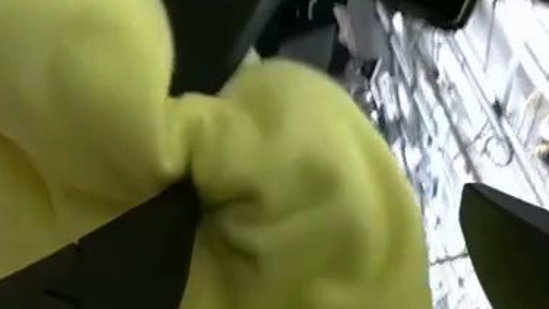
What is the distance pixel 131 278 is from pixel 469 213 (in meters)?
0.071

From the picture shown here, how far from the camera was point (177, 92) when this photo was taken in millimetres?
100

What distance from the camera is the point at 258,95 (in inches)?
3.60

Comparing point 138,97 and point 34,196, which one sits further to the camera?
point 34,196

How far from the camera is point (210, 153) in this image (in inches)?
3.52

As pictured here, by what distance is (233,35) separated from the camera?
11.0 centimetres

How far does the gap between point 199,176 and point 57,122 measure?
29mm

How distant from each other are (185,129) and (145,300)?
0.032 meters

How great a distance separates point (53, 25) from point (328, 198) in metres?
0.058

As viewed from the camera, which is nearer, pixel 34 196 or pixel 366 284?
pixel 366 284

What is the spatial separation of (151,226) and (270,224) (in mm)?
22

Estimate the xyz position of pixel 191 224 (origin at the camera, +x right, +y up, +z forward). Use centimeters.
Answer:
(-1.8, -1.5, 10.1)

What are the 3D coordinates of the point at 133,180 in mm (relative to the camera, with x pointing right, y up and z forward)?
(-28, -5, 96)

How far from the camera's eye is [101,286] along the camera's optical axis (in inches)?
2.57

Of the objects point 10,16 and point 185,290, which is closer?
point 10,16

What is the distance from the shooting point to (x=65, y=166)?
3.86 inches

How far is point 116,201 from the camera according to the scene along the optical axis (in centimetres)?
10.2

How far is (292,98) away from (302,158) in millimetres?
12

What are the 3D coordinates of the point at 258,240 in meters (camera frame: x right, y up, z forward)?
(-0.003, -0.016, 0.091)

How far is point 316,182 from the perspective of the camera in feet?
0.283

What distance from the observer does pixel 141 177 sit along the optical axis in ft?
0.310
